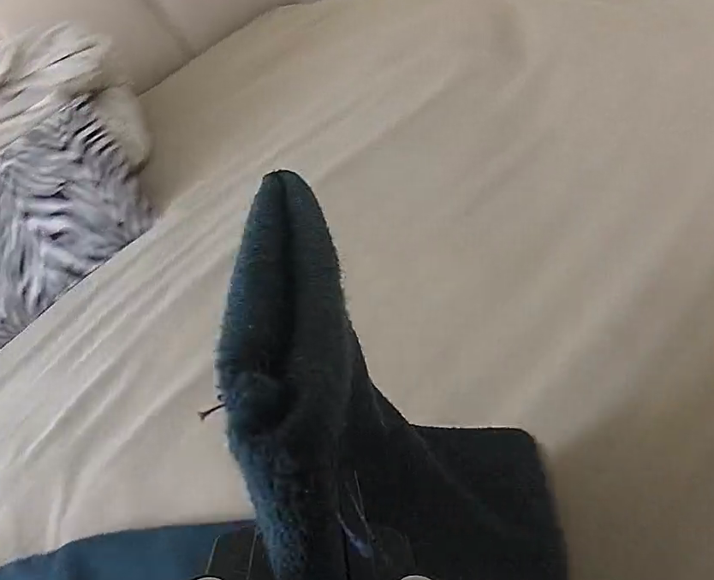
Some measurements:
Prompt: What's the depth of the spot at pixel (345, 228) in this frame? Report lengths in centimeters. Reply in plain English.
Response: The spot at pixel (345, 228) has a depth from the camera of 41cm.

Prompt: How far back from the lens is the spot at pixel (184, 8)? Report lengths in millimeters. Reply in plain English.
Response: The z-distance from the camera to the spot at pixel (184, 8) is 1388mm.

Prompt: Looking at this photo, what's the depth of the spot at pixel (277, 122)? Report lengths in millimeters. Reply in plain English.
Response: The distance between the lens and the spot at pixel (277, 122) is 659mm.

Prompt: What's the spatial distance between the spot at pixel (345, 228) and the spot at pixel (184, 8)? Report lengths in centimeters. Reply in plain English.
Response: The distance separating the spot at pixel (345, 228) and the spot at pixel (184, 8) is roughly 137cm.

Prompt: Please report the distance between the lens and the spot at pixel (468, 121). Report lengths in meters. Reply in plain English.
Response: The distance between the lens and the spot at pixel (468, 121) is 0.45m.

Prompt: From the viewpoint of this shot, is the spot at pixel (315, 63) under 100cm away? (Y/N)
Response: Y.

